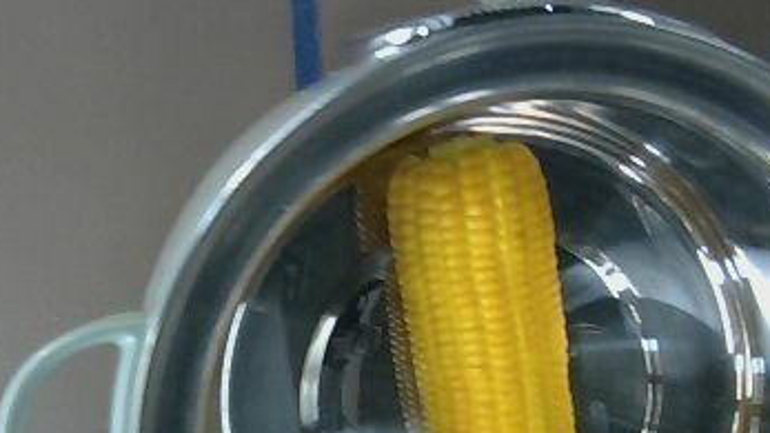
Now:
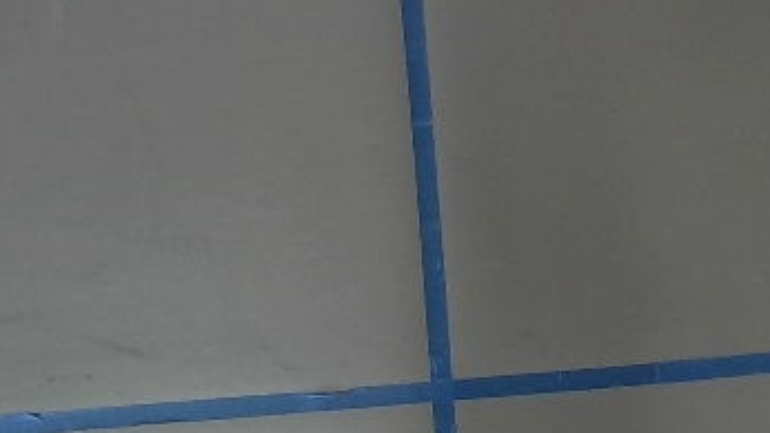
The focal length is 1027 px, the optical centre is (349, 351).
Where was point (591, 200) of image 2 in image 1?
out of view
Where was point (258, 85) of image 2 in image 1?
out of view
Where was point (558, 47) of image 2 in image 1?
out of view
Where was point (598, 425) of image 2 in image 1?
out of view
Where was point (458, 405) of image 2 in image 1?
out of view
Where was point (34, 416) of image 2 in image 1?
out of view
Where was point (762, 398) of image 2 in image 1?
out of view
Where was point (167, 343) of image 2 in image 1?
out of view
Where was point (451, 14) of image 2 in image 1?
out of view
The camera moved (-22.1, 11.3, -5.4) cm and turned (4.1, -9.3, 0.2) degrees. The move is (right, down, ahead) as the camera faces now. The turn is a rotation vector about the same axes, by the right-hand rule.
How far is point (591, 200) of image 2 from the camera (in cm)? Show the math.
In image 1: out of view, so can't triangulate
Depth ≈ 46.2 cm
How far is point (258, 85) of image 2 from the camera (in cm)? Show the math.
In image 1: out of view, so can't triangulate
Depth ≈ 46.2 cm
